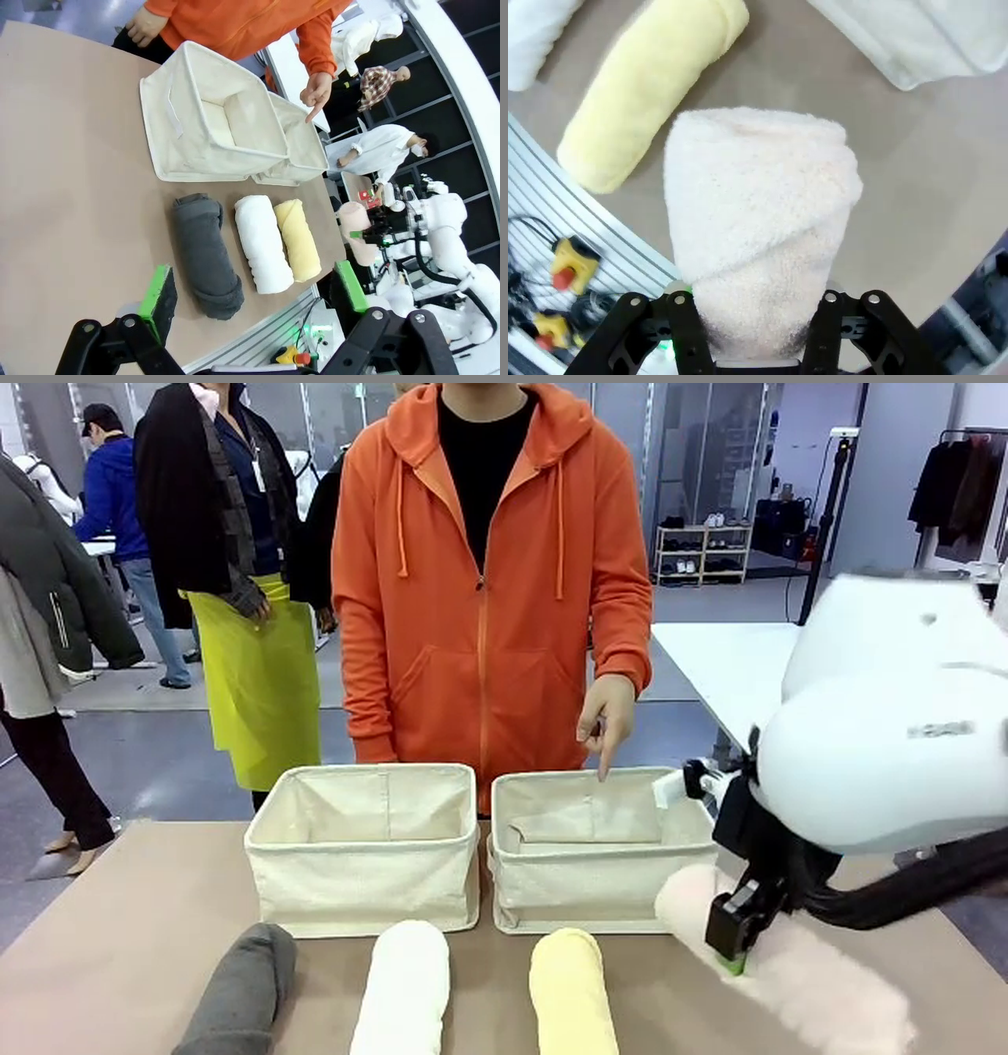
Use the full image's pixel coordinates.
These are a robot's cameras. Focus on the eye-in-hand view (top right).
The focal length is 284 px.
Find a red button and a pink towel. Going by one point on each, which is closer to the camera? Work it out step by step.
Red button: pixel (567, 269), depth ≈ 39.8 cm
Pink towel: pixel (758, 226), depth ≈ 8.5 cm
Depths: 8.5 < 39.8
Closer to the camera: pink towel
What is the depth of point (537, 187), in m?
0.426
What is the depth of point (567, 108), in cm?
26.0
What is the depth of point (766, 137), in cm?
9.2
